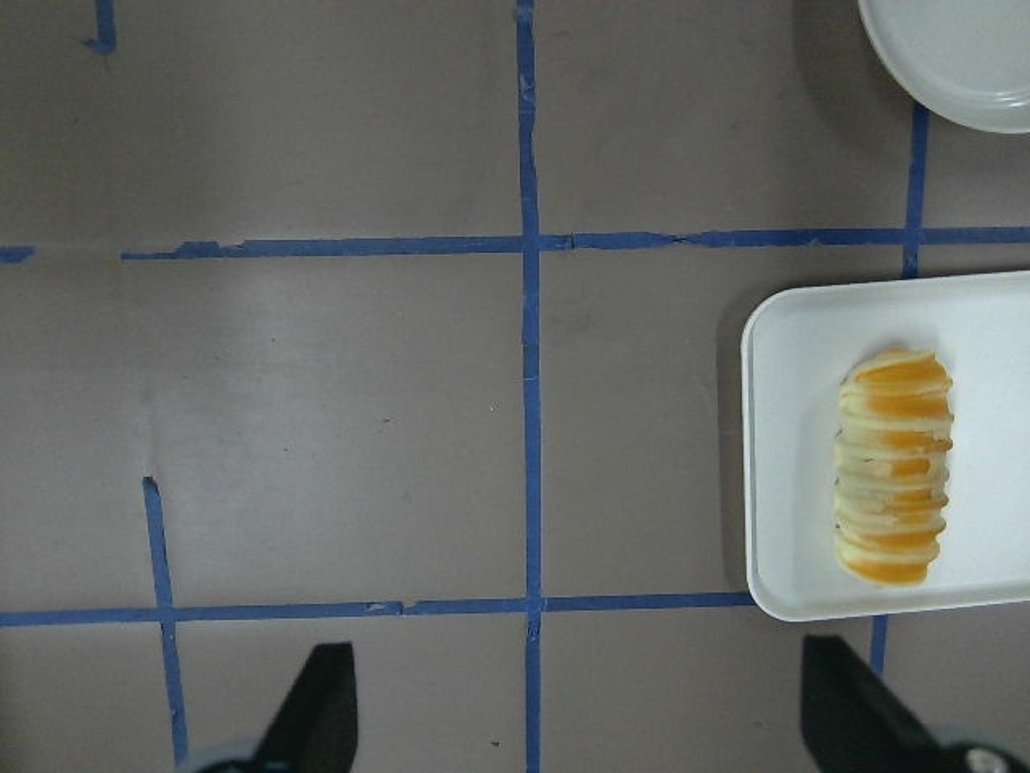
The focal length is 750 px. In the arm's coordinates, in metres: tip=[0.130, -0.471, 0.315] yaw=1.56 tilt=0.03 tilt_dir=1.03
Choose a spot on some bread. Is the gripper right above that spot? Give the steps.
Bread: pixel (892, 443)
Where the gripper would land: (527, 414)
Error right in the image ≈ 0.216 m
Error up in the image ≈ -0.017 m
Image right, in the arm's axes = (cos(yaw), sin(yaw)) = (cos(1.56), sin(1.56)) = (0.011, 1.000)
Image up, in the arm's axes = (-sin(yaw), cos(yaw)) = (-1.000, 0.011)
Move = error right · image right + error up · image up = 0.216 · (0.011, 1.000) + (-0.017) · (-1.000, 0.011) = (0.019, 0.216) m
Goal = tip + move = (0.130, -0.471) + (0.019, 0.216) = (0.149, -0.255) m
Distance to move = √(0.019² + 0.216²) = 0.217 m
Lined up (within 0.02 m)? 0.217 ≥ 0.02, so no
